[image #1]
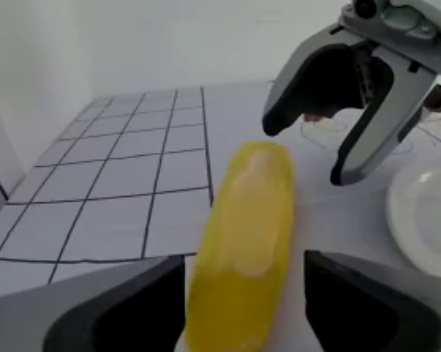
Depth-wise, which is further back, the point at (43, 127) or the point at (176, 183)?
point at (43, 127)
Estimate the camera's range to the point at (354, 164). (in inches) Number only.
5.0
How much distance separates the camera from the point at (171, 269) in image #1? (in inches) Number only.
3.3
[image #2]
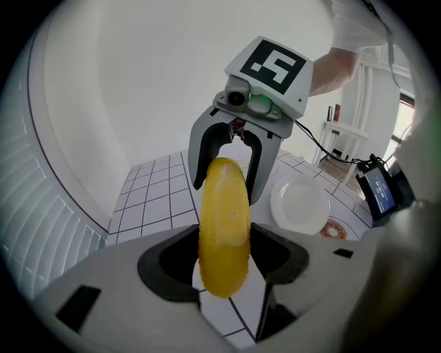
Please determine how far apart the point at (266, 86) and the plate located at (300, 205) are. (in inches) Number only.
8.4
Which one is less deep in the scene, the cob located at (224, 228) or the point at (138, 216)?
cob located at (224, 228)
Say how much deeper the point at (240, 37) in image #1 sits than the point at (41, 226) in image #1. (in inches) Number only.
9.0
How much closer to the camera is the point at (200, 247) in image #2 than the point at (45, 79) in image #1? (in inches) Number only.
8.8
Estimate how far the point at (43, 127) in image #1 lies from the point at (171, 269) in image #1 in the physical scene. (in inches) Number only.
12.9
